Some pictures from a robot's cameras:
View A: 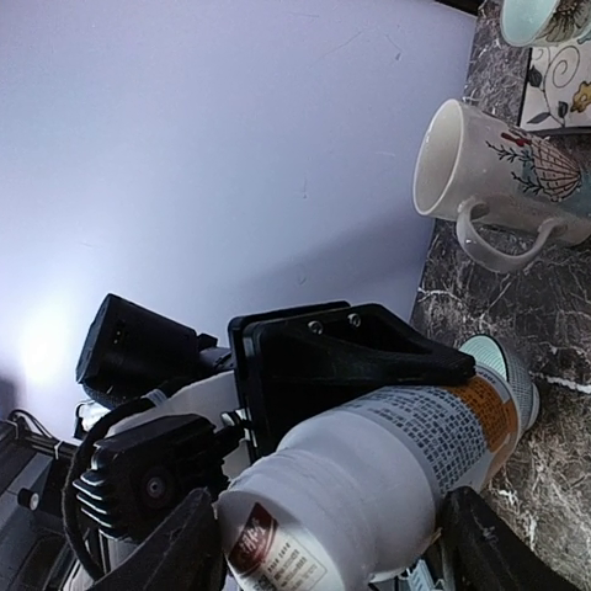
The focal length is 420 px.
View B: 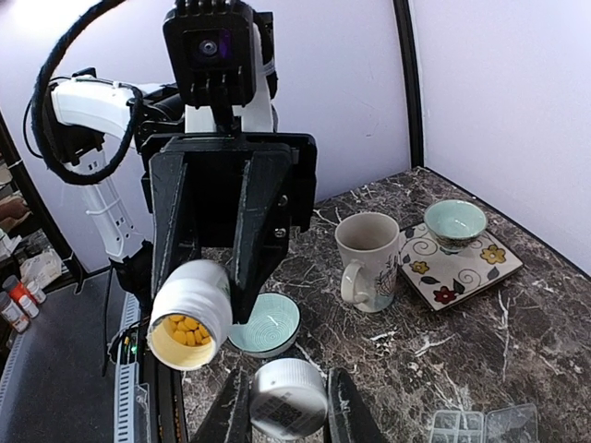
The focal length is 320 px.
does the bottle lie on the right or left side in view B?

left

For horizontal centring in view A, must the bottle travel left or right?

left

